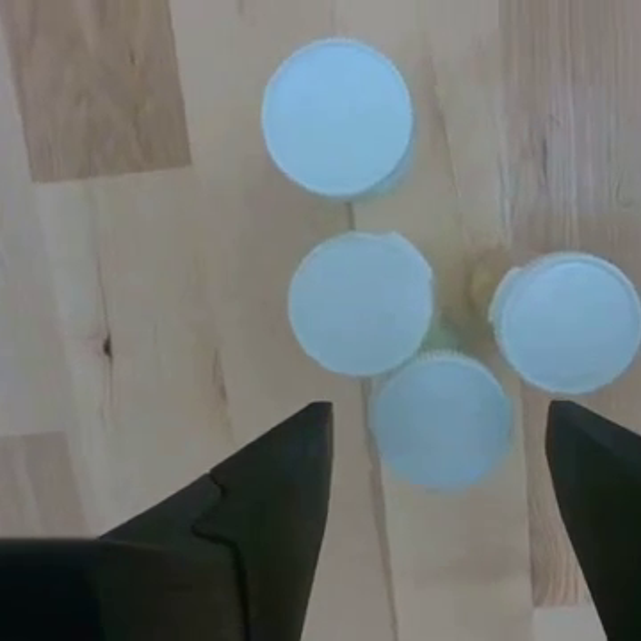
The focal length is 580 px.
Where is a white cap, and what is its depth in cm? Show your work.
Location: (339, 118)
Edge pixels: (338, 40), (338, 198)
Size in the image = 198 - 40 = 158 px
Real size: about 2.7 cm
Depth = focal length * real size / size in the image = 580 * 2.7 / 158 = 9.9 cm
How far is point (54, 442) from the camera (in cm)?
17.7
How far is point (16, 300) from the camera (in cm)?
16.9
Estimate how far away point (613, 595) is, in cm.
8.2
